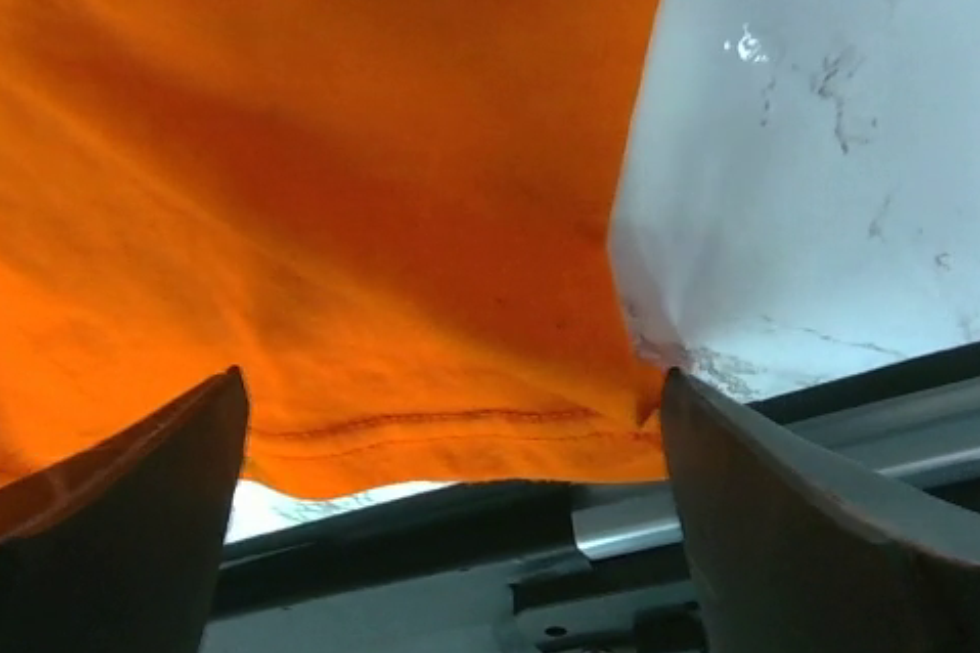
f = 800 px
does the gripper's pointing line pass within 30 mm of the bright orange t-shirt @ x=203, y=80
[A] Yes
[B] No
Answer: B
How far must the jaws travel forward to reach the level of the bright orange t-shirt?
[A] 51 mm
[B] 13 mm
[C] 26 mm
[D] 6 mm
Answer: C
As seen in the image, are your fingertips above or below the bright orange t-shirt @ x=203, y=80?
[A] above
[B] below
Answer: B
